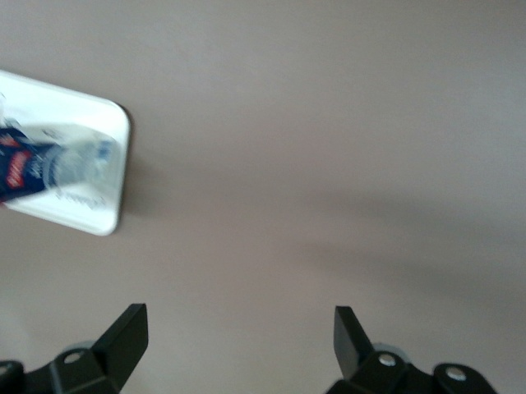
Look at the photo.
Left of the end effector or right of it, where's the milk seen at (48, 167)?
Left
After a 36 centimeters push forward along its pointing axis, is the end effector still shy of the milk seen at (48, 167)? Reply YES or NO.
NO
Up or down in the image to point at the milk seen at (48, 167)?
Up
